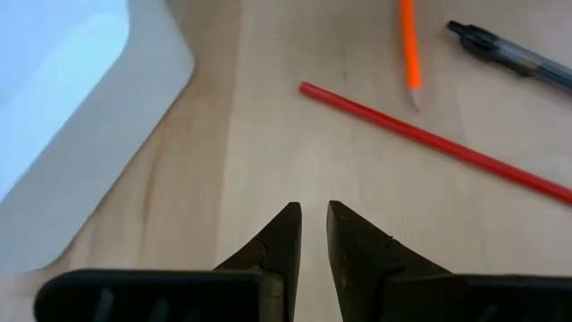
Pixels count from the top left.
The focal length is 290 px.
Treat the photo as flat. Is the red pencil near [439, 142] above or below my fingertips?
Above
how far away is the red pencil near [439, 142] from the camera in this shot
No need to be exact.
16 cm
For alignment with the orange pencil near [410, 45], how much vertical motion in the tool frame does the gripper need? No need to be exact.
Up: 6 cm
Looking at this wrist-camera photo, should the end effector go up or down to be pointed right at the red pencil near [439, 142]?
Up
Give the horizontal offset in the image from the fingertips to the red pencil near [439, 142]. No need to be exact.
Right: 7 cm
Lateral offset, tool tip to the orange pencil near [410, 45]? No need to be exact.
Right: 7 cm
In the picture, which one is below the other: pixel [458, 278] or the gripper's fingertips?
Pixel [458, 278]
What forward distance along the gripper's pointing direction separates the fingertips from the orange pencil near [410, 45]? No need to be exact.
10 cm
